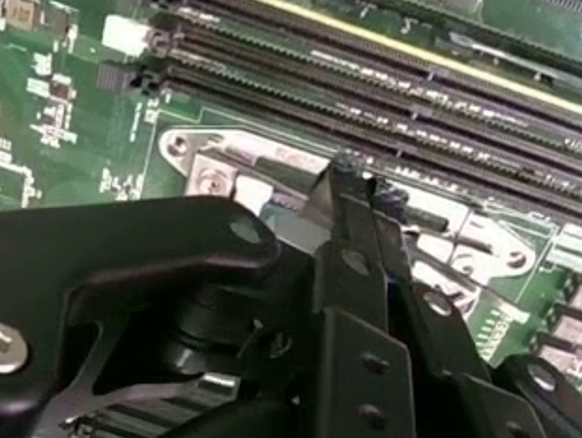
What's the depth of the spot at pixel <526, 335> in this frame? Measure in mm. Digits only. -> 208
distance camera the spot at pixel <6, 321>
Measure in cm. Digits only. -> 7.4
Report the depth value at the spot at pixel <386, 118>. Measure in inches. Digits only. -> 7.1
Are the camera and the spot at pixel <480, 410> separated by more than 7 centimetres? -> yes
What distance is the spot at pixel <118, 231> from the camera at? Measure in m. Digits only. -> 0.098
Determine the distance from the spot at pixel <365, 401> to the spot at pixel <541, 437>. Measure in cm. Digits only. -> 2.7
